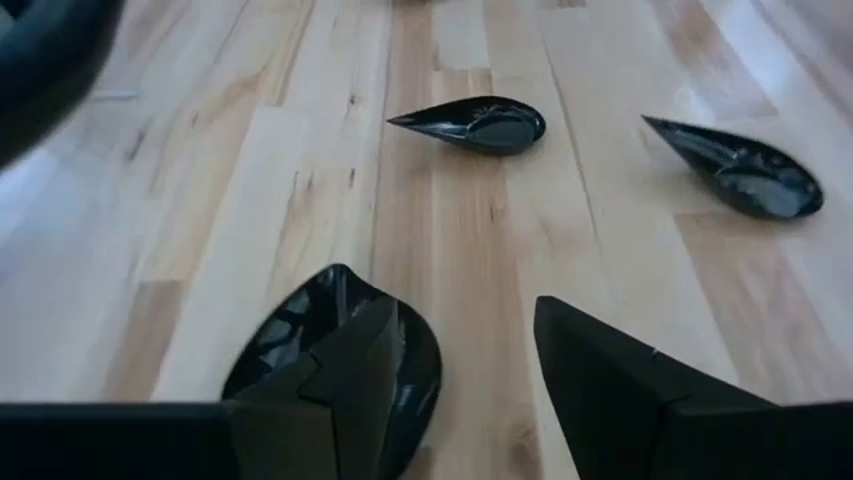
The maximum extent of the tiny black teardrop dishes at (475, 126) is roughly 3.1 in.
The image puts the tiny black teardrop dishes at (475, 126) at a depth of 10.7 in.
